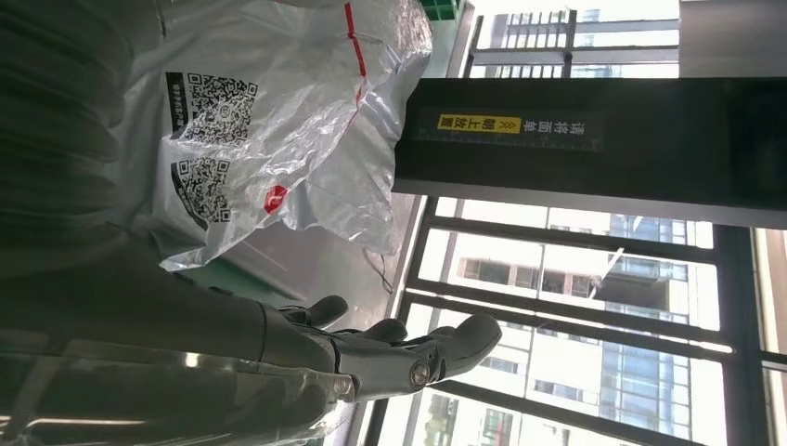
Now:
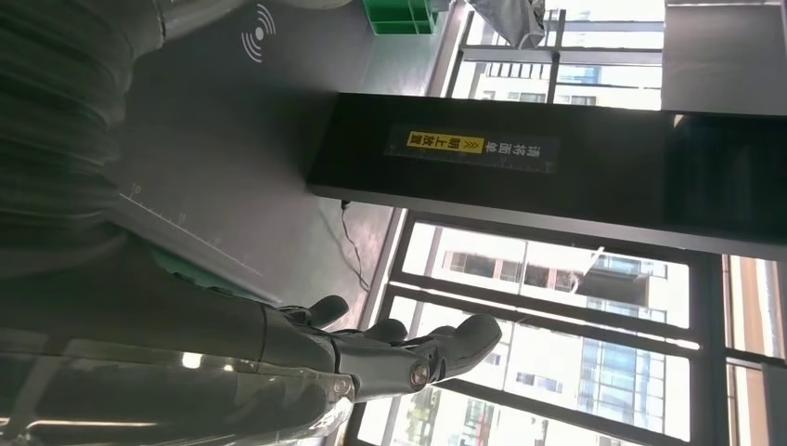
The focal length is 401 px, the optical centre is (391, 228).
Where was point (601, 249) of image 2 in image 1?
[621, 250]
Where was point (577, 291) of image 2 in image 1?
[595, 296]
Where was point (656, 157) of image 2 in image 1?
[718, 128]
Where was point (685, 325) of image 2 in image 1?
[714, 327]
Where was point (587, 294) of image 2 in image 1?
[606, 299]
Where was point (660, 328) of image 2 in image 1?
[684, 330]
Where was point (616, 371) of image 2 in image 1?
[638, 378]
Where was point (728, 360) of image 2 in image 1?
[764, 364]
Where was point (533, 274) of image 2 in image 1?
[549, 280]
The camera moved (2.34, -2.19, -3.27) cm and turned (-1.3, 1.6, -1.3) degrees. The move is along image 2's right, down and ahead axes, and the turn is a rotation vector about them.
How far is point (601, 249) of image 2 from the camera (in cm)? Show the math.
Match in image 1: (621, 250)
Lens distortion: small
Corrected for the turn = (621, 250) rotated by (1.3, -1.6, 1.3) degrees = (606, 246)
Parallax in x = 606 - 601 = 5 px, too small to triangulate
Depth ≈ 298.1 cm
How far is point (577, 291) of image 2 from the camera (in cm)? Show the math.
Match in image 1: (595, 296)
Lens distortion: small
Corrected for the turn = (595, 296) rotated by (1.3, -1.6, 1.3) degrees = (579, 290)
Parallax in x = 579 - 577 = 2 px, too small to triangulate
Depth ≈ 291.4 cm
